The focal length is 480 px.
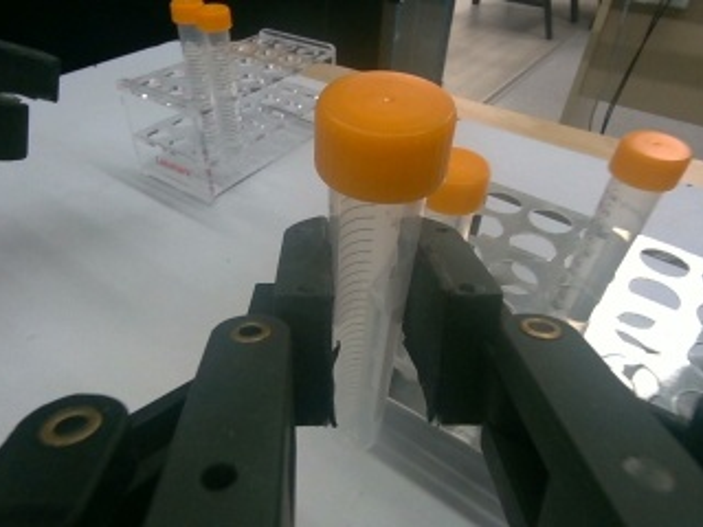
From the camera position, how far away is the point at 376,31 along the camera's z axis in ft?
4.854

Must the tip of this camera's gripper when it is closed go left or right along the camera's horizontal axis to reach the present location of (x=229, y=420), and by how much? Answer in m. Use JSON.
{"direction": "left", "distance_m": 0.019}

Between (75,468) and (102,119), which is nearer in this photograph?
(75,468)

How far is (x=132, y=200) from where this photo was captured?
1.109ft

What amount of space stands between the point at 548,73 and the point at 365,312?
293.0 cm

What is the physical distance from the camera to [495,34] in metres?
3.134

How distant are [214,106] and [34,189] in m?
0.157

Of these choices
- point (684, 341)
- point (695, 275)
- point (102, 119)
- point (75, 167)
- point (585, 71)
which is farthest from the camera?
point (585, 71)

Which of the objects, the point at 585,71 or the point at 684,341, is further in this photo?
the point at 585,71

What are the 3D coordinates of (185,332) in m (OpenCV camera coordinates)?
(-0.088, 0.037, 0.249)

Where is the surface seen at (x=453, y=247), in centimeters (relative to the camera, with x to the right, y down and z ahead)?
(1.9, -0.3, 9.1)

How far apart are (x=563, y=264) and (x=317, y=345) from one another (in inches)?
5.81

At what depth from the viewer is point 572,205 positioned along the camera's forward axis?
359 millimetres

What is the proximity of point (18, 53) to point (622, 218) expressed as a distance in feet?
0.920

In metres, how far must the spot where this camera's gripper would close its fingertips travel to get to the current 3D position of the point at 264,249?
0.202

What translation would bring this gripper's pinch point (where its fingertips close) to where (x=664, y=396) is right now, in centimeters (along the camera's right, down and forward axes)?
(8.7, 3.0, 2.9)

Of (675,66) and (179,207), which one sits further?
(675,66)

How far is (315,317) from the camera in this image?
0.077m

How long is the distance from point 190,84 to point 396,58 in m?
1.533

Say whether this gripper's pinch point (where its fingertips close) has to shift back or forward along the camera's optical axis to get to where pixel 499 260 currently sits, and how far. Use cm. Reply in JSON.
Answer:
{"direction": "forward", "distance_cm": 8.1}

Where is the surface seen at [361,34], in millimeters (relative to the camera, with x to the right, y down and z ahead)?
(30, -714, 1481)

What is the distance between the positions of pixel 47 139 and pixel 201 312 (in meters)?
0.266

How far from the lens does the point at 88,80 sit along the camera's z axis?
1.653 feet

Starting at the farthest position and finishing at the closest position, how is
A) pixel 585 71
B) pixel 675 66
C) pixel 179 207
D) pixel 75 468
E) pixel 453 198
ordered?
pixel 585 71 → pixel 675 66 → pixel 179 207 → pixel 453 198 → pixel 75 468

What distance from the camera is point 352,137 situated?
60mm

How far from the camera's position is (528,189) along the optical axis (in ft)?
1.222

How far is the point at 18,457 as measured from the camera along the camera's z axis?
0.050m
